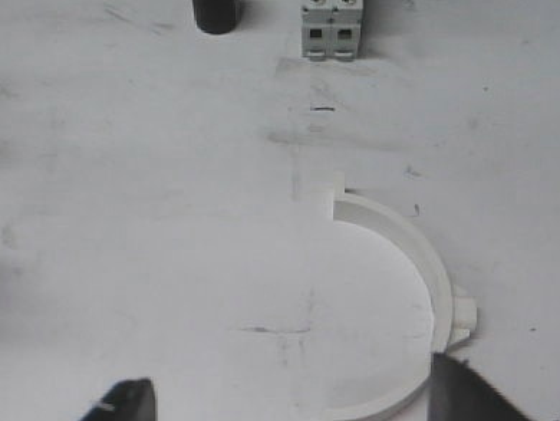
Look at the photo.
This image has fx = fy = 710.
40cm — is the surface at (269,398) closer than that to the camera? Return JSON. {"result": true}
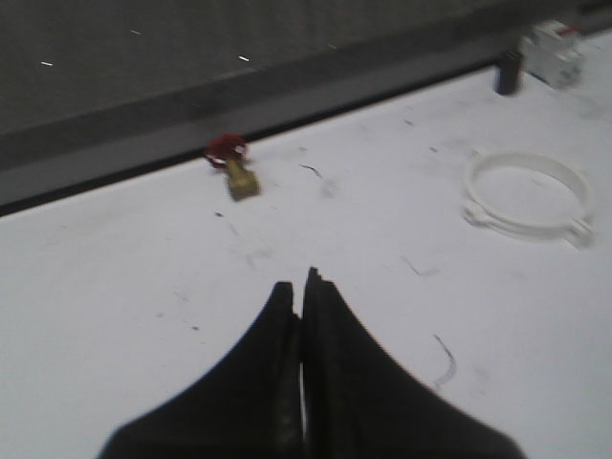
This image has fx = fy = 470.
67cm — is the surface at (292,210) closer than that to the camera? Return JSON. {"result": true}
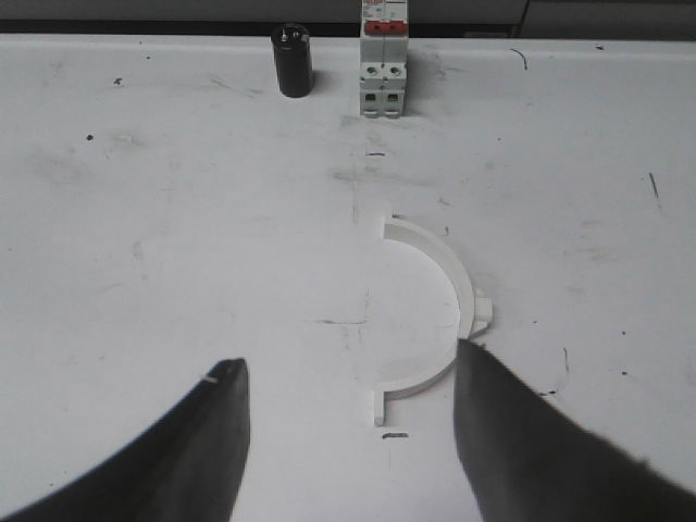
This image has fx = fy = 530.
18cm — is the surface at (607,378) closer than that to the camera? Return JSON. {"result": false}
